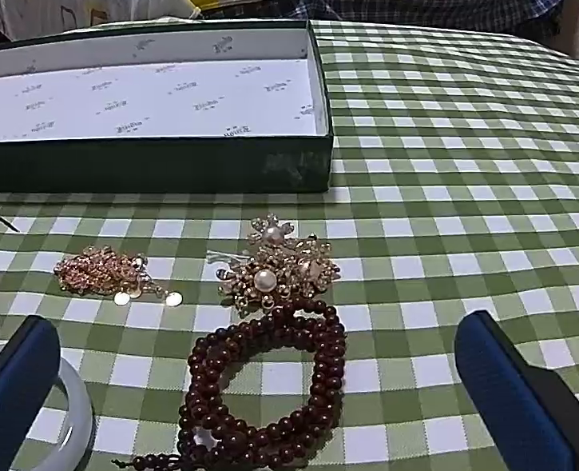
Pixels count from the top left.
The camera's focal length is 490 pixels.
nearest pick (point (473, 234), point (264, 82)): point (473, 234)
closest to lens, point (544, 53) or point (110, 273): point (110, 273)
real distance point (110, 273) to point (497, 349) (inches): 6.6
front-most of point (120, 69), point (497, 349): point (497, 349)
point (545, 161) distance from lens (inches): 11.6
